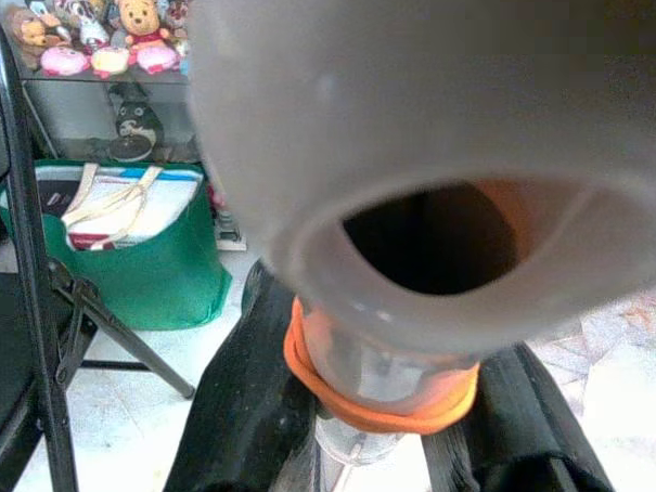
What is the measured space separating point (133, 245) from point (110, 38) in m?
0.42

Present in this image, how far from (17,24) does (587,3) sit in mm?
1016

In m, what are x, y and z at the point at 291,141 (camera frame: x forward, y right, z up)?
(0.050, -0.004, 0.012)

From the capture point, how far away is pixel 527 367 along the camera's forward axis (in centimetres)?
6.6

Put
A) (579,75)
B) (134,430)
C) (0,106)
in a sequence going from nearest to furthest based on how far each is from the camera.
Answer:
1. (579,75)
2. (0,106)
3. (134,430)

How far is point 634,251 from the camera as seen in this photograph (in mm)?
48

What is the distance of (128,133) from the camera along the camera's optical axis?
1094 mm

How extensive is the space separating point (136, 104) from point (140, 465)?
0.82m

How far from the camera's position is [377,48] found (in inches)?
1.82

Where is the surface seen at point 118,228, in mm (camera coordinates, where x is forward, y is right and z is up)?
(815, -383, 33)

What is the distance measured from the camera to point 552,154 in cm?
4.7

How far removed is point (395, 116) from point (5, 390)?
1.642ft

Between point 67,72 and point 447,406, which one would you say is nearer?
point 447,406

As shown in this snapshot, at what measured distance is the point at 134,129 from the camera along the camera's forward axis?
1099 millimetres

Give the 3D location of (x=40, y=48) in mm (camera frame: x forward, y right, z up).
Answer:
(809, -524, 362)

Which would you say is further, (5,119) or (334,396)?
(5,119)

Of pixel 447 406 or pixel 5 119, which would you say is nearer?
pixel 447 406

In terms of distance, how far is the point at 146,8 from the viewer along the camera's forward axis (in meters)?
0.84

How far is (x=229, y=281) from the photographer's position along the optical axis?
1.05 meters

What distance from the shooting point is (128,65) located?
826mm

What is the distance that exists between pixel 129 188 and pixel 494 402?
3.061 feet

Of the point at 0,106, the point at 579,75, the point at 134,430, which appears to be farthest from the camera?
the point at 134,430

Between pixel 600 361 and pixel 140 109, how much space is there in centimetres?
119.5
